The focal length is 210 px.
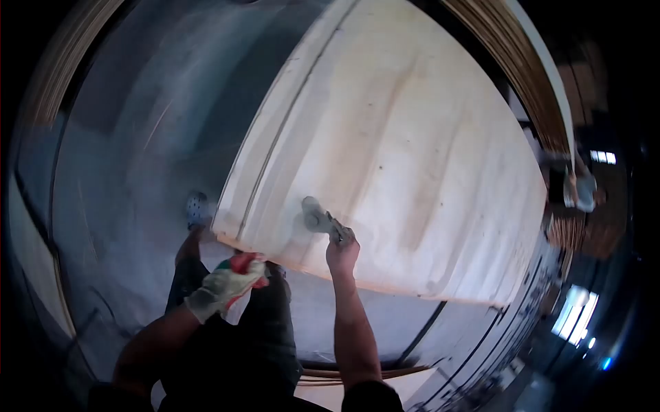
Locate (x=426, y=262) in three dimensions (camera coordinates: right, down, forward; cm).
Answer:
(41.5, 23.0, 77.2)

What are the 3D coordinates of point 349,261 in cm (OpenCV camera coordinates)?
(5.8, 13.1, 48.5)

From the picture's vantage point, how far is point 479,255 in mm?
878

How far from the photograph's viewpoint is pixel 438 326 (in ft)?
5.735

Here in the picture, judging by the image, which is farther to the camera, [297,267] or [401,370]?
[401,370]

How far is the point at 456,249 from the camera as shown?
81.4 cm

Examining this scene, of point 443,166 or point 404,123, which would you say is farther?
point 443,166

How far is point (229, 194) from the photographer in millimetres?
555

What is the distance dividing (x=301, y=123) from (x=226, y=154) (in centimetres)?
75.2

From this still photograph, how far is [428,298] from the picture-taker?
2.714ft

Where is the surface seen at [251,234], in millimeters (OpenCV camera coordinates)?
(-212, 82, 575)

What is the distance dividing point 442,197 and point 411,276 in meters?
0.341

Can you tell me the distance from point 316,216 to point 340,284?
21.7cm

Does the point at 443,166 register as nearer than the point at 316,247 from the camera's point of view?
No

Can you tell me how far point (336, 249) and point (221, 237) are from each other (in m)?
0.341

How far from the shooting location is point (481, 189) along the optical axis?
0.803 meters

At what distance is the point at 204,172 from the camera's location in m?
1.012

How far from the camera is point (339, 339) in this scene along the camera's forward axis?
40.7 centimetres

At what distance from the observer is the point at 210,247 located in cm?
105.9

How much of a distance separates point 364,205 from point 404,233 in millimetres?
200

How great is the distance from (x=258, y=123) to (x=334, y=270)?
1.449 feet

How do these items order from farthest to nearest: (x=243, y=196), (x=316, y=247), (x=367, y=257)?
(x=367, y=257) > (x=316, y=247) > (x=243, y=196)

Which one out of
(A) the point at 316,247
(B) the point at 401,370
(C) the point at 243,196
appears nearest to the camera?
(C) the point at 243,196
